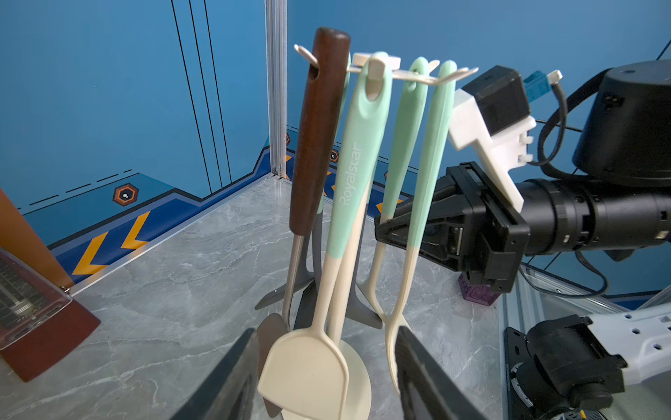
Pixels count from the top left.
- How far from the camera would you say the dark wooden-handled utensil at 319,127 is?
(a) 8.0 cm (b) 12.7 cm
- (b)
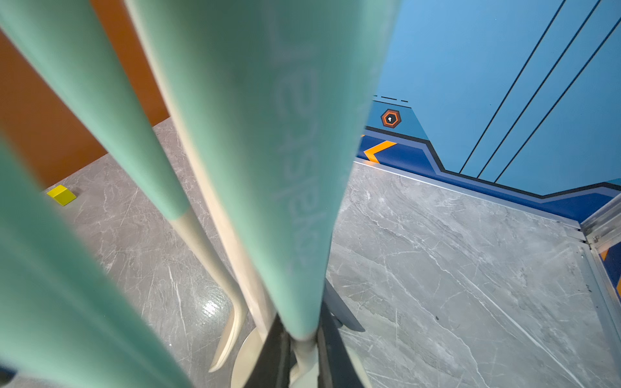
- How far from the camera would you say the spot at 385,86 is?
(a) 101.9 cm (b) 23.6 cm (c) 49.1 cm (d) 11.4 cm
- (c)
